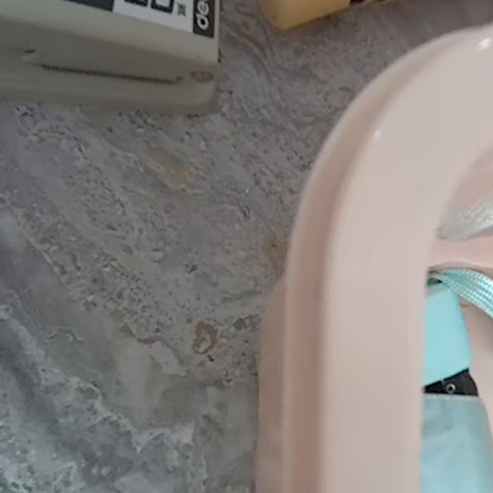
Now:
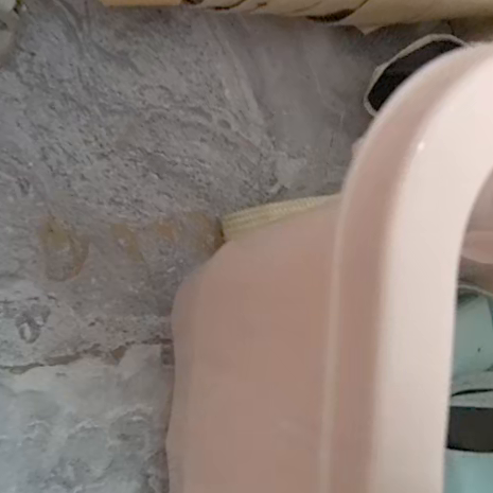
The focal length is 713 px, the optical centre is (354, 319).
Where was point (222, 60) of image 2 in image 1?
[391, 46]
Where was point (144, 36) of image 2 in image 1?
[319, 46]
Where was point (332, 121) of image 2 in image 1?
out of view
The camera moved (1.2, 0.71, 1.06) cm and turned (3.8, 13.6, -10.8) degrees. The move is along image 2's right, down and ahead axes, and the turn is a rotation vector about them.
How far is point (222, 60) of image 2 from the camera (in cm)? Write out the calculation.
Match in image 1: (391, 46)
Lens distortion: small, but non-square pixels can throw off triangulation
Depth by eye ≈ 22.1 cm
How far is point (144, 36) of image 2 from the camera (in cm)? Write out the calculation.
Match in image 1: (319, 46)
Lens distortion: small, but non-square pixels can throw off triangulation
Depth by eye ≈ 20.8 cm
